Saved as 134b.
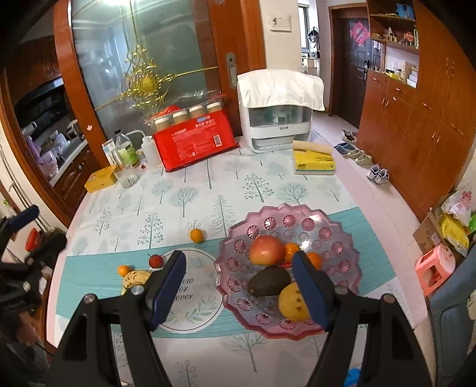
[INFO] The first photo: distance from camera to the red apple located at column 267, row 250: 32.3 centimetres
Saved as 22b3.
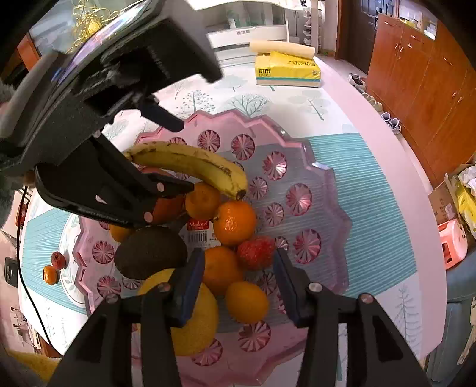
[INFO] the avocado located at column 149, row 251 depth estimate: 14.5 centimetres
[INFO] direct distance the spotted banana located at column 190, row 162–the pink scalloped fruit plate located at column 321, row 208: 13.1 centimetres
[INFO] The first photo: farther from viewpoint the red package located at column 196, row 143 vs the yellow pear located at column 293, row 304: the red package
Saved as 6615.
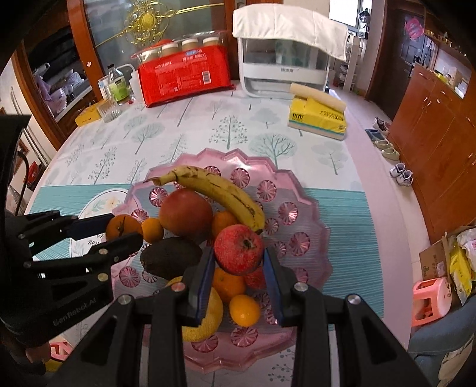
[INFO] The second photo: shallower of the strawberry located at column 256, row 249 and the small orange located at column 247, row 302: the small orange
